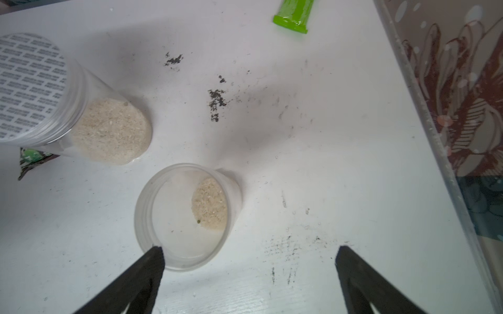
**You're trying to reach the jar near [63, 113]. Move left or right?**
left

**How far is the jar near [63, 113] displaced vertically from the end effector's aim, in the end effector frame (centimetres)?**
5.5 centimetres up

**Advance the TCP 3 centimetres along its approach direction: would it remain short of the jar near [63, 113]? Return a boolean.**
true

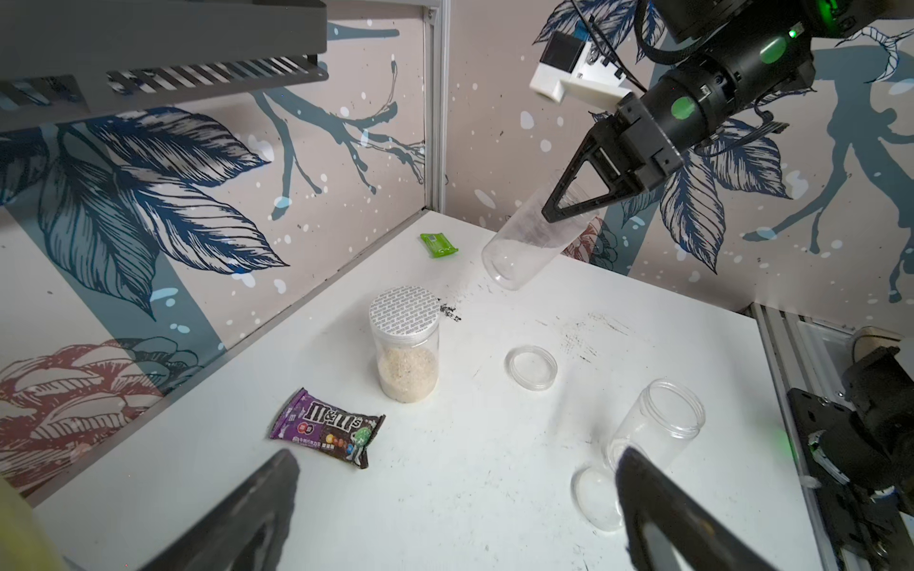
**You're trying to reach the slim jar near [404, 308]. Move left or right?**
left

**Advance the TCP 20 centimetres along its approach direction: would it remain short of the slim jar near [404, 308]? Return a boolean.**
true

